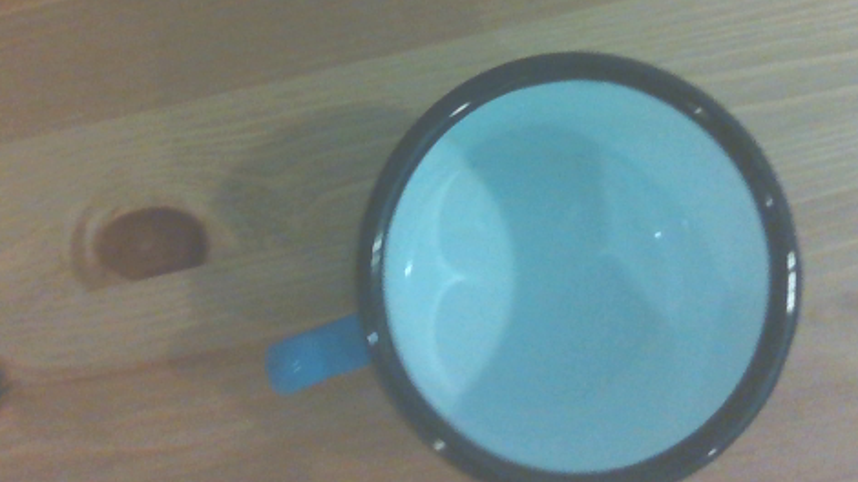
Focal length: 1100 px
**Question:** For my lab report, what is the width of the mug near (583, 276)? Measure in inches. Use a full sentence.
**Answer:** To grasp the mug near (583, 276), the gripper must open about 3.5 inches.

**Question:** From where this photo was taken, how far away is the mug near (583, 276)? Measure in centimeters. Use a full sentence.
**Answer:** The mug near (583, 276) lies at roughly 30.2 centimeters from the camera.

